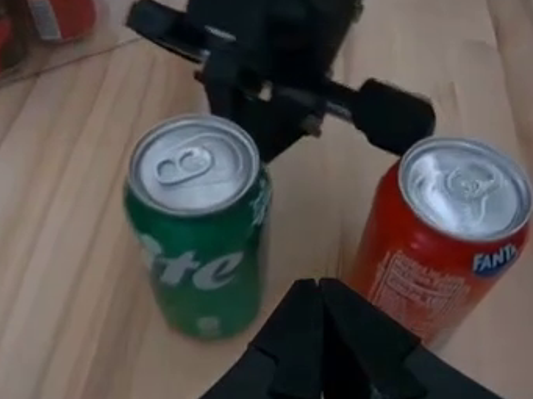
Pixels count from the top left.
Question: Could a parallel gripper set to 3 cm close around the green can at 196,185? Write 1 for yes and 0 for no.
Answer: 0

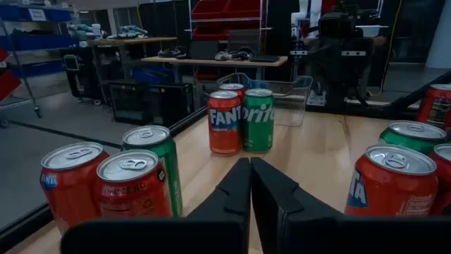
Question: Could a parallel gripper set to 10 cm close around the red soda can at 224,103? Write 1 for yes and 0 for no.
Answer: 1

